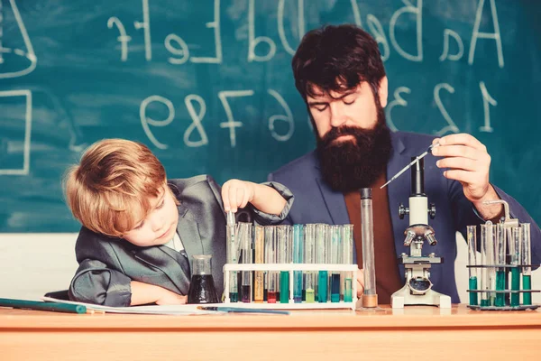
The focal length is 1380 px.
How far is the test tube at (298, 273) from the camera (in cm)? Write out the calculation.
Edge pixels: (298, 224), (297, 303)
True size ≈ 14.6 cm
Size in the image = √((298 - 297)² + (303 - 224)²) = 79 px
Depth = focal length · true size / size in the image = 1380 · 14.6 / 79 = 255.0 cm
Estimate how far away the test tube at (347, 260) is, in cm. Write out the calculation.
Edge pixels: (347, 224), (346, 301)
True size ≈ 14.4 cm
Size in the image = √((347 - 346)² + (301 - 224)²) = 77 px
Depth = focal length · true size / size in the image = 1380 · 14.4 / 77 = 258.1 cm
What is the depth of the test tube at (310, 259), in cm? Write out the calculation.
Edge pixels: (309, 224), (309, 303)
True size ≈ 14.7 cm
Size in the image = 303 - 224 = 79 px
Depth = focal length · true size / size in the image = 1380 · 14.7 / 79 = 256.8 cm
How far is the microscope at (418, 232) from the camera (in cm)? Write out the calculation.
Edge pixels: (421, 157), (420, 305)
True size ≈ 27.6 cm
Size in the image = √((421 - 420)² + (305 - 157)²) = 148 px
Depth = focal length · true size / size in the image = 1380 · 27.6 / 148 = 257.4 cm
